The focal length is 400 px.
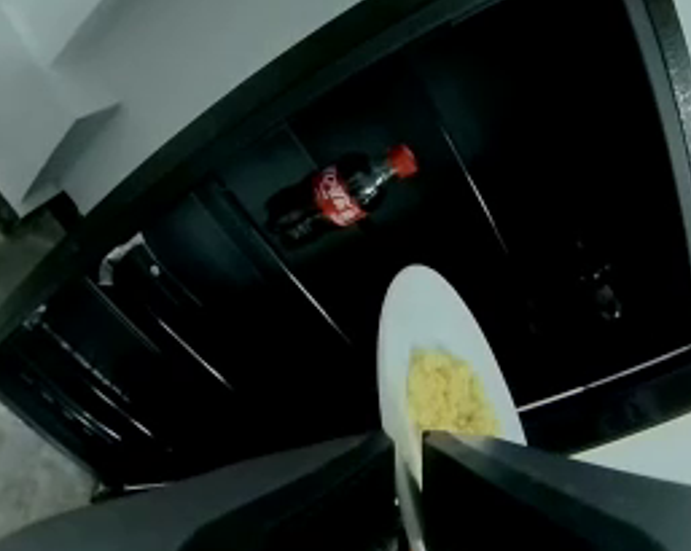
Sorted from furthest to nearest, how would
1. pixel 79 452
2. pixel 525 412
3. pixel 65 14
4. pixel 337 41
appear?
1. pixel 79 452
2. pixel 65 14
3. pixel 525 412
4. pixel 337 41

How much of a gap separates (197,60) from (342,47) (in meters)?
0.452

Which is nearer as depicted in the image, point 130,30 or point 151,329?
point 130,30

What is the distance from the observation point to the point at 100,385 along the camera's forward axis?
0.769 m

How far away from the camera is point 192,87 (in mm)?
587

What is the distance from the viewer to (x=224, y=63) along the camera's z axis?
55.6cm

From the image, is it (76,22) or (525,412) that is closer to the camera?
(525,412)

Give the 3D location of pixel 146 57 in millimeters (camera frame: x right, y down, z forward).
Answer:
(-321, -333, 566)

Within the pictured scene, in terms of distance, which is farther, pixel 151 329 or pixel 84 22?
pixel 151 329

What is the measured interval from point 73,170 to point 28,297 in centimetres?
41.5

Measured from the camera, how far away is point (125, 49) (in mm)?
559

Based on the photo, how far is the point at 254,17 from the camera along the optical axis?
51.1 centimetres

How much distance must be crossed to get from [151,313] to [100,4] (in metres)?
0.521

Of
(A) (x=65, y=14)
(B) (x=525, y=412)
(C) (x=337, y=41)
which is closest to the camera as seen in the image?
(C) (x=337, y=41)

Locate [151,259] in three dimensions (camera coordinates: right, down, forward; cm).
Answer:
(-37.6, -2.7, 76.6)

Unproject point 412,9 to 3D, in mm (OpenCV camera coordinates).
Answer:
(35, -149, 198)

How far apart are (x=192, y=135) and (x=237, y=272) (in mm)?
495

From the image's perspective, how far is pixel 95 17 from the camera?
52.3 centimetres

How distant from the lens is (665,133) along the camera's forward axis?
0.665ft

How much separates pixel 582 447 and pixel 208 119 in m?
0.410

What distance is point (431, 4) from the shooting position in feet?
0.638

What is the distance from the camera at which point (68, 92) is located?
1.890 feet

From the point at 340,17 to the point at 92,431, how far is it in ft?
2.746
